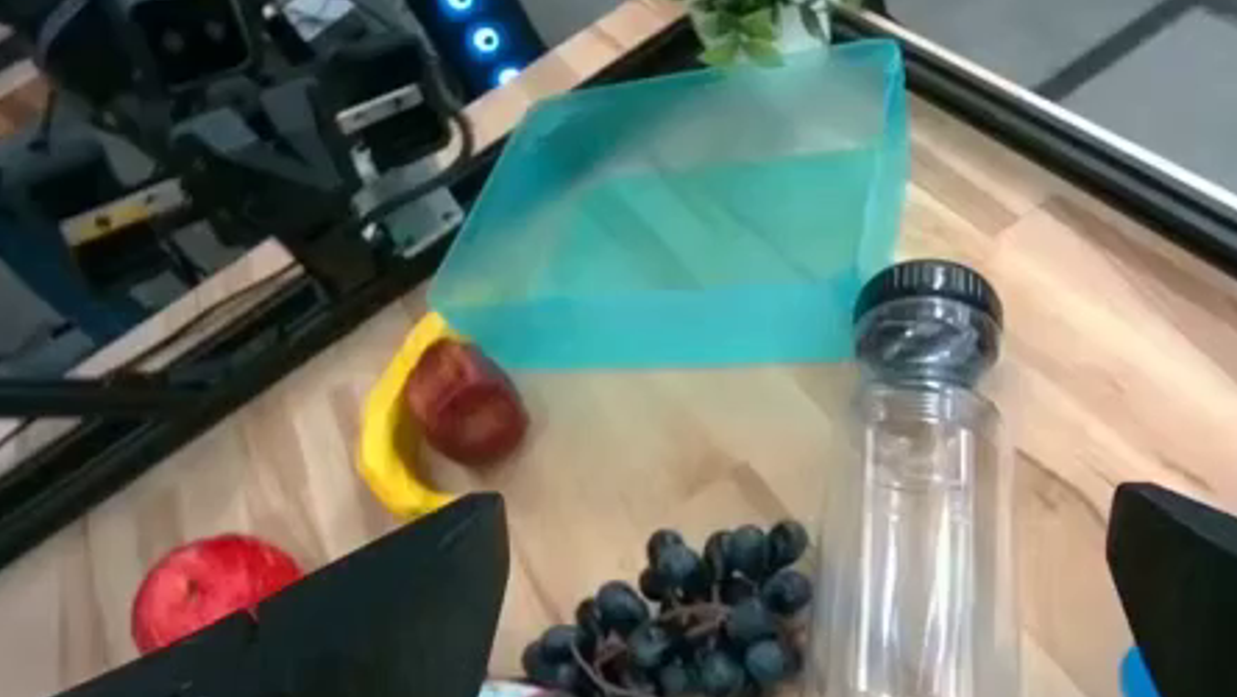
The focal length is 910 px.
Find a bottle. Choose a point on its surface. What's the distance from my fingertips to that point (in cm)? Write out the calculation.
Where the fingertips would meet: pixel (835, 540), depth ≈ 10.9 cm
Bottle: pixel (912, 639), depth ≈ 29.8 cm
Ahead = object depth − fingertip depth = 29.8 − 10.9 = 18.9 cm
Right of the fingertips ≈ 4.4 cm
Down from the fingertips ≈ 6.5 cm
Total distance = √(ahead² + right² + down²) = √(18.9² + 4.4² + 6.5²) = 20.5 cm
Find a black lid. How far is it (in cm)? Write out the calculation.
Pixel: (926, 277)
Edges: (863, 288), (996, 293)
Span in the image = √((996 − 863)² + (293 − 288)²) = 133 px
Physical span ≈ 5.8 cm
Distance = focal length × physical span / span in the image = 910 × 5.8 / 133 = 39.7 cm
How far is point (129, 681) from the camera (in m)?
0.063
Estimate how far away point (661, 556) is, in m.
0.382
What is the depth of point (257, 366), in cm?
61.7
